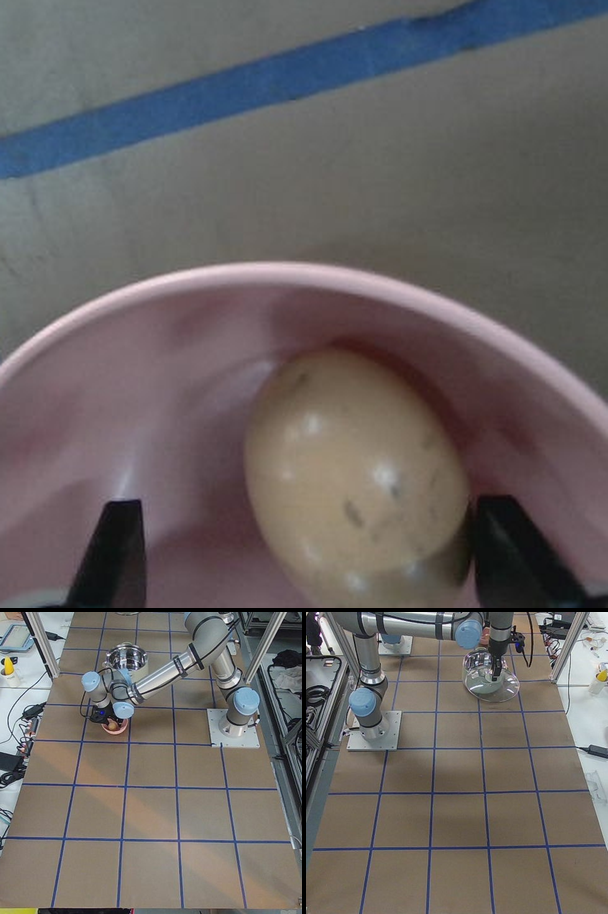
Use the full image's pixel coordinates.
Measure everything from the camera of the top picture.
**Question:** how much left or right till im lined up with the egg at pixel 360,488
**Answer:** right by 8 mm

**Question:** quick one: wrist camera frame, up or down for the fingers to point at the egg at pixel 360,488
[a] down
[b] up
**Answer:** b

